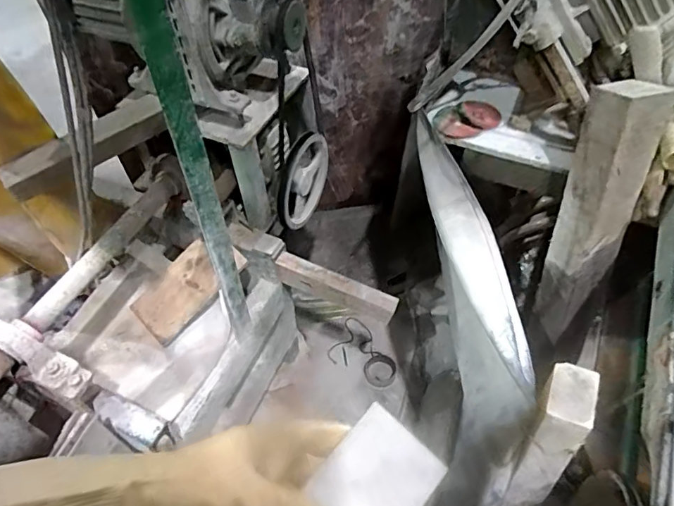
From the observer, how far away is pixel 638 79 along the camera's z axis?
0.748 metres

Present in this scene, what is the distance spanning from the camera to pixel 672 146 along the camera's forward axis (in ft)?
2.351

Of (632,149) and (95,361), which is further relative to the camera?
(95,361)

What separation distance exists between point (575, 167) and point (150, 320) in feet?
2.789

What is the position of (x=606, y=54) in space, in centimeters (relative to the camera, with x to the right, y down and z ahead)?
(45.2, -33.3, 82.8)

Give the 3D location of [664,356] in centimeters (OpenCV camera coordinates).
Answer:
(39.0, 12.5, 57.8)

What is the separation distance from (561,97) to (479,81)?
0.221 metres

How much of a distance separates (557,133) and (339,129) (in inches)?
26.80

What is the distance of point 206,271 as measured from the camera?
1.000 meters

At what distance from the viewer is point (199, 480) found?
32.4 cm

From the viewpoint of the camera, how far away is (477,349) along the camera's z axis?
0.972 meters

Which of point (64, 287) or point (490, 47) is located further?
point (490, 47)

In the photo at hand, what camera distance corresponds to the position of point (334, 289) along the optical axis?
3.401 feet

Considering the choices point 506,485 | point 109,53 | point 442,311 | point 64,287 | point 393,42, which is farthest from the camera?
point 442,311

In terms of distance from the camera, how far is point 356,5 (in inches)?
44.65

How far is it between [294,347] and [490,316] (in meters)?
0.779

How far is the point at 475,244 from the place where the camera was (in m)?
0.807

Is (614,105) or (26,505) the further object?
(614,105)

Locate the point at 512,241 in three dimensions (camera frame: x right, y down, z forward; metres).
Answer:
(0.520, -0.033, 1.438)

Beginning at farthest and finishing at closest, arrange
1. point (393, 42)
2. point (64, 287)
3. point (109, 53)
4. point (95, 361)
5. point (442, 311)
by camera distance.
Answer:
point (442, 311)
point (393, 42)
point (109, 53)
point (95, 361)
point (64, 287)

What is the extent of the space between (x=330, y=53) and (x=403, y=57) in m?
0.193

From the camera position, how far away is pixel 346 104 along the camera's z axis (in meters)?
1.368

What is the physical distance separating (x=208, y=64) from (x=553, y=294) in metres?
0.744
